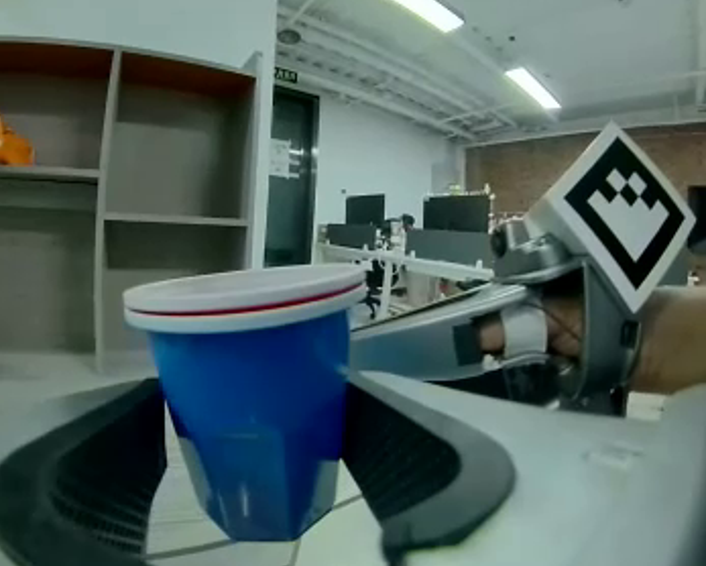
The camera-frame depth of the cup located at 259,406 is 0.084 m.
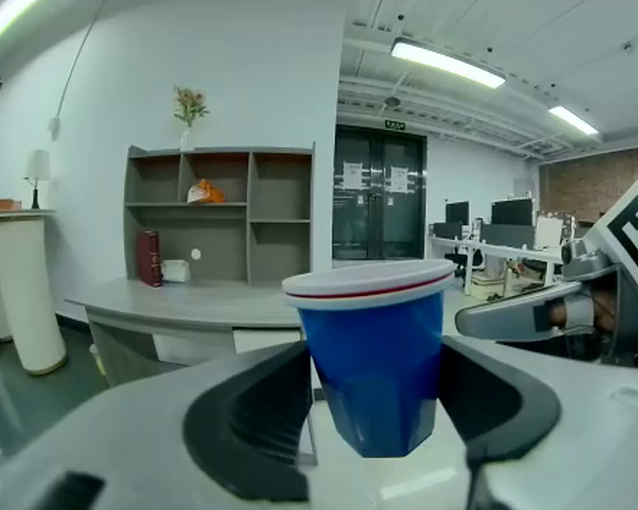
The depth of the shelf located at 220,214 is 0.990 m.
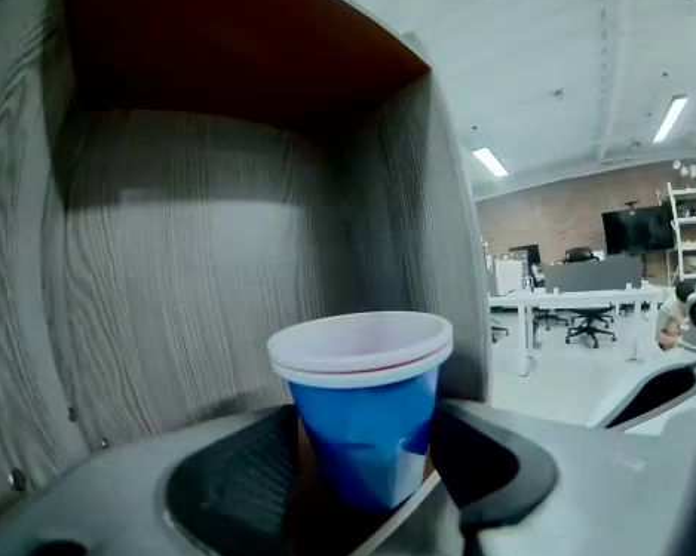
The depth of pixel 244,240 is 0.173 m.
